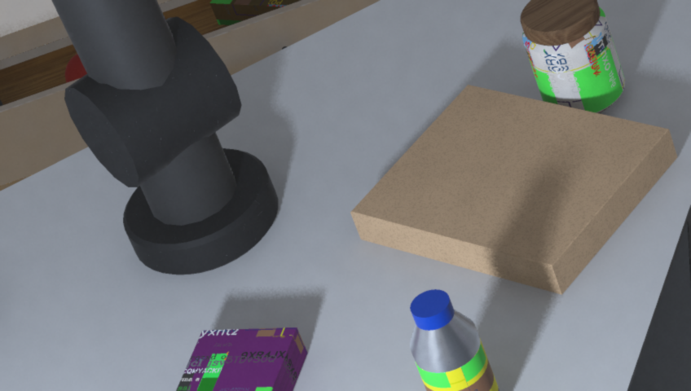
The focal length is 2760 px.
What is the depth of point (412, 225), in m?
2.222
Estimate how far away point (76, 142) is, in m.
3.234
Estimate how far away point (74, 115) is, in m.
2.283
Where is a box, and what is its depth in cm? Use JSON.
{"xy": [515, 187], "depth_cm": 221.9}
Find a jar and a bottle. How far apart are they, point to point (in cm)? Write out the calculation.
Jar: at (572, 54), depth ≈ 226.6 cm
Bottle: at (448, 346), depth ≈ 201.0 cm
Offset across the image ≈ 25.2 cm
Depth offset = 226.6 - 201.0 = 25.6 cm
Distance = √(offset across the image² + depth offset²) = √(25.2² + 25.6²) = 35.9 cm
